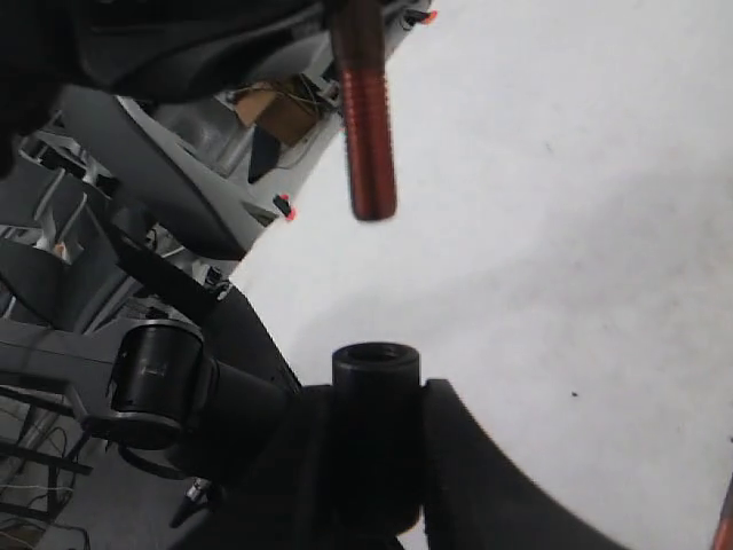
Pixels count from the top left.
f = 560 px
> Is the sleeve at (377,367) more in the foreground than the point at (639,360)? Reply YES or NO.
YES
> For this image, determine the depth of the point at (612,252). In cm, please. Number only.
40.2
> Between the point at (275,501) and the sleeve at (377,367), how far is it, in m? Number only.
0.033
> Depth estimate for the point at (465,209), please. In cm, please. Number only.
52.4
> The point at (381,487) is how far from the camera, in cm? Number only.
10.3
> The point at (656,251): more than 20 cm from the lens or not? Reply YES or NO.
YES
